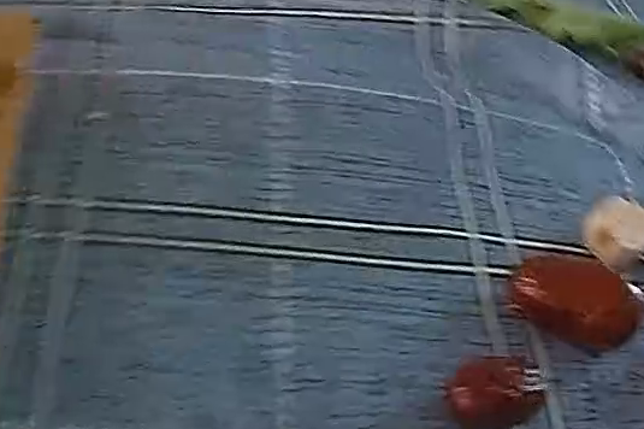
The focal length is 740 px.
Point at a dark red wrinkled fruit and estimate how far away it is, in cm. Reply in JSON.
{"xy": [568, 294], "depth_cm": 24.1}
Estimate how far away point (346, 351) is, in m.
0.227
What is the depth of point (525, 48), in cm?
35.0
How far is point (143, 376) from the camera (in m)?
0.202
